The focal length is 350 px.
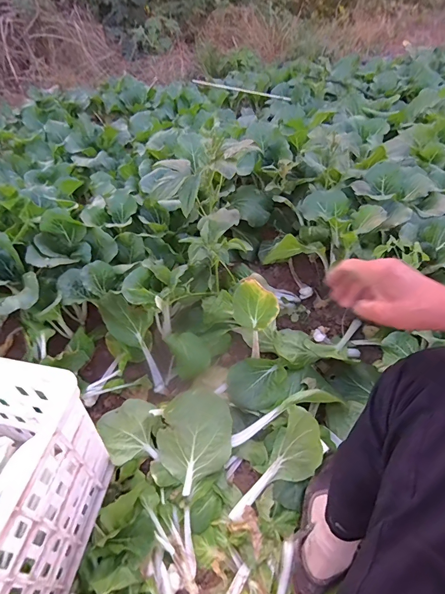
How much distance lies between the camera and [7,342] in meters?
0.81

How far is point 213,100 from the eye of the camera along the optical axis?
5.493 ft

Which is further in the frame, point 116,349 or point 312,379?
point 116,349

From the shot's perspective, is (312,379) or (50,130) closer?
(312,379)

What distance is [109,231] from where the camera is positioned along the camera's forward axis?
82.3 centimetres

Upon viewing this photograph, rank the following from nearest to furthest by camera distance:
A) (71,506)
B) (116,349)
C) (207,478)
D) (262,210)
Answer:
(71,506), (207,478), (116,349), (262,210)

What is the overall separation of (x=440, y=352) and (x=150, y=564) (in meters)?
0.53

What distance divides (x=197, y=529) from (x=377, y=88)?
1.89 meters

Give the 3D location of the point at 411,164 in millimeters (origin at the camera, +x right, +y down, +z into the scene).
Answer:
(496, -348, 917)

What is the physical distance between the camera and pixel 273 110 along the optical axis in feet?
5.21

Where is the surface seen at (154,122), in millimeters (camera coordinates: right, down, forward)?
(-242, -621, 1241)

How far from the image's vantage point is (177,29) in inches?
92.78

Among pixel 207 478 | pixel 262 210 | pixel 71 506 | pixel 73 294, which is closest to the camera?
pixel 71 506

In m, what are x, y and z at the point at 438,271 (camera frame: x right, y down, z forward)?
(0.441, -0.053, 0.714)

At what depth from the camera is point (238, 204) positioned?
1.01m

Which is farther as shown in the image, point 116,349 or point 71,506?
point 116,349

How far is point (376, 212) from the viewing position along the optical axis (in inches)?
30.84

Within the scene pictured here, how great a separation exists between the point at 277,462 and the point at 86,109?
1.62m

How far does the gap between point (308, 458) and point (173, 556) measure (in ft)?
0.92

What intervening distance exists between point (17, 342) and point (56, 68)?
2221mm

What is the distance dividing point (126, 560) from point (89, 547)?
0.07 metres

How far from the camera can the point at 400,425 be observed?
0.37m

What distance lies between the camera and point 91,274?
719 millimetres
